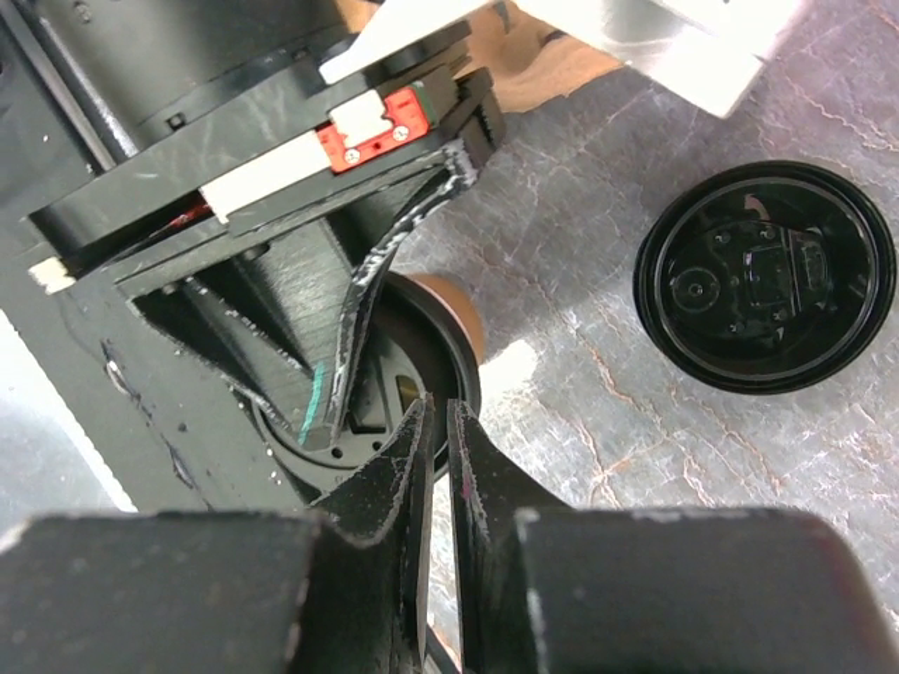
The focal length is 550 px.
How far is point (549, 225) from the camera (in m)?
0.26
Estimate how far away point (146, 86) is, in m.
0.10
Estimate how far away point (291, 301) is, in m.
0.15
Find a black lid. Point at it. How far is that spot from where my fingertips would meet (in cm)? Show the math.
Where the fingertips would meet: pixel (439, 415), depth ≈ 14.9 cm
Black lid: pixel (766, 273), depth ≈ 22.2 cm
Ahead = object depth - fingertip depth = 22.2 - 14.9 = 7.3 cm
Right of the fingertips ≈ 13.2 cm
Down from the fingertips ≈ -4.7 cm
Straight-line distance = sqrt(ahead^2 + right^2 + down^2) = sqrt(7.3^2 + 13.2^2 + (-4.7)^2) = 15.8 cm
